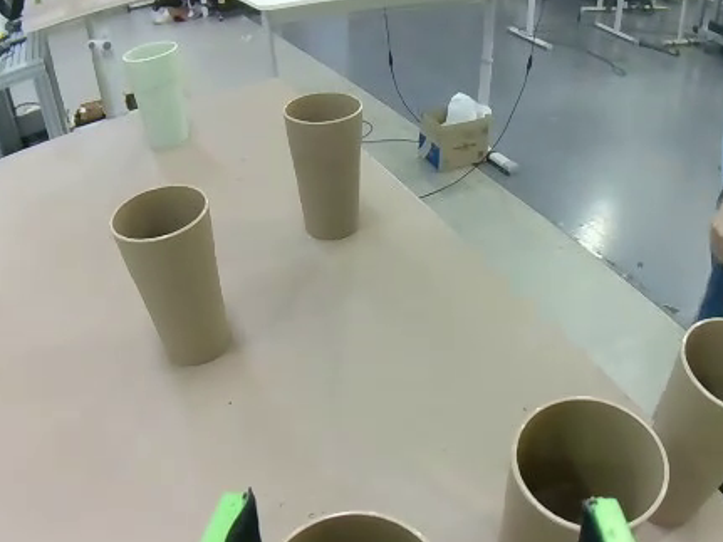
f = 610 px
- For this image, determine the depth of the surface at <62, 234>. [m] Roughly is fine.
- 0.77 m
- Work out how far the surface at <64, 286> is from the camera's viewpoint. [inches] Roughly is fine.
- 27 in
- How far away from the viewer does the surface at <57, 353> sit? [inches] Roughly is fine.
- 23 in
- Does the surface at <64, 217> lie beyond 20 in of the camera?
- yes
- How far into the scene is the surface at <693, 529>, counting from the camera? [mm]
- 406 mm
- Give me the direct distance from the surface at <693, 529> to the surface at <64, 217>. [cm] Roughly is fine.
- 87 cm
